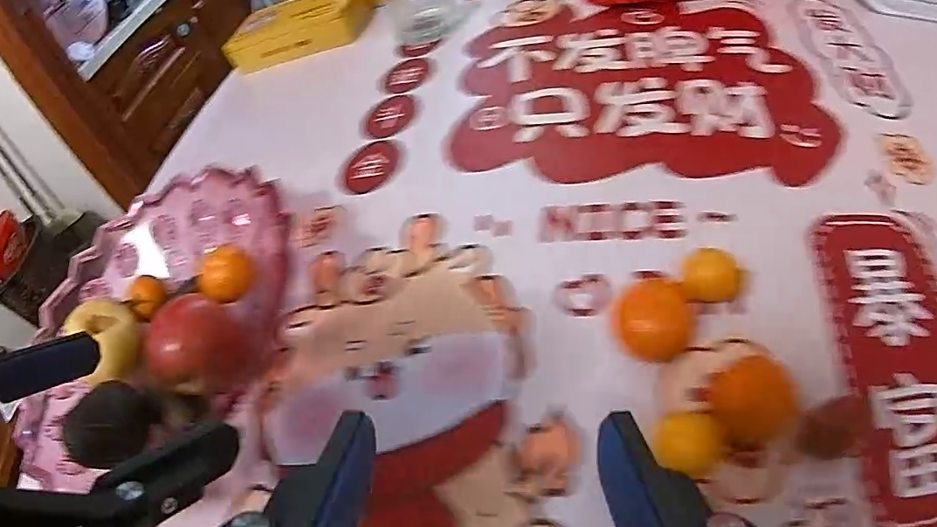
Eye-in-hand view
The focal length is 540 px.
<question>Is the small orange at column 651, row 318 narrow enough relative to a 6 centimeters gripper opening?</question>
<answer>Yes.</answer>
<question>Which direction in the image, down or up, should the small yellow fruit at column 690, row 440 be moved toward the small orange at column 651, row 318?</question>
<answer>Up.</answer>
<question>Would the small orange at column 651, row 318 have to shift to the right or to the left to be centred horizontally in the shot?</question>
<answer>Left.</answer>
